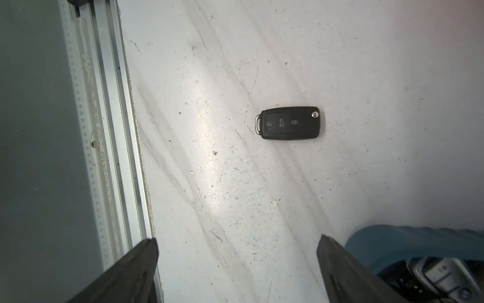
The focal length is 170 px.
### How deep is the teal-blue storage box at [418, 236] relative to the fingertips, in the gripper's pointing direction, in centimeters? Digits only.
4

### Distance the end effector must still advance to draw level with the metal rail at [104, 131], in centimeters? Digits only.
19

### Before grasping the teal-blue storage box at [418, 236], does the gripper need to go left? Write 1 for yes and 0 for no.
0

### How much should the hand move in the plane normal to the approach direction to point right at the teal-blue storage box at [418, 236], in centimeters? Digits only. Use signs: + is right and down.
(16, 4)

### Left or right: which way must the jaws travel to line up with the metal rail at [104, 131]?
left

